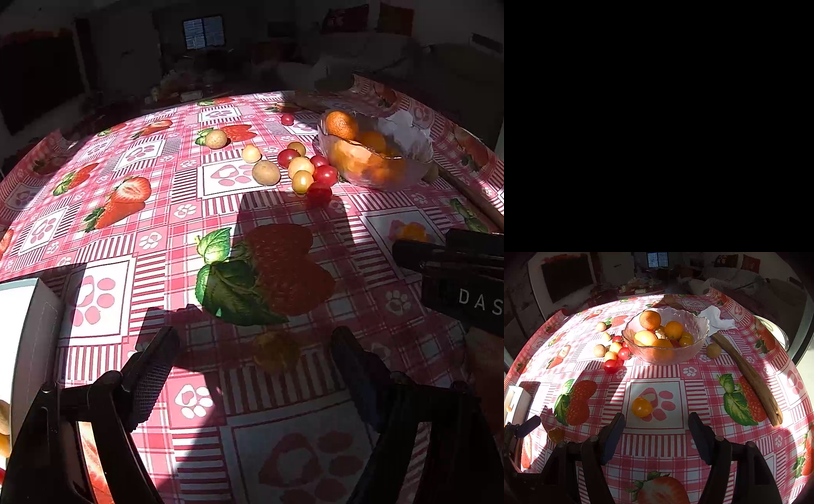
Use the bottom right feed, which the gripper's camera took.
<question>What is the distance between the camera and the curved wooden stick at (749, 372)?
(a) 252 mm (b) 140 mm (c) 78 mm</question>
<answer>b</answer>
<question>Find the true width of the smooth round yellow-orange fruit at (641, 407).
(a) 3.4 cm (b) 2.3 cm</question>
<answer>b</answer>
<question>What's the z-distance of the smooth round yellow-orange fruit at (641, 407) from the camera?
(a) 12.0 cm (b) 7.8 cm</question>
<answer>a</answer>
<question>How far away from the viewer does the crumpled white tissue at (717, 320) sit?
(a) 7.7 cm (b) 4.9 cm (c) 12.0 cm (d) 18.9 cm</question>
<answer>d</answer>
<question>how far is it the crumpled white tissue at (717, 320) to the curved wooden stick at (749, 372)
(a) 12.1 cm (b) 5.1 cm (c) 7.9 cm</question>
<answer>a</answer>
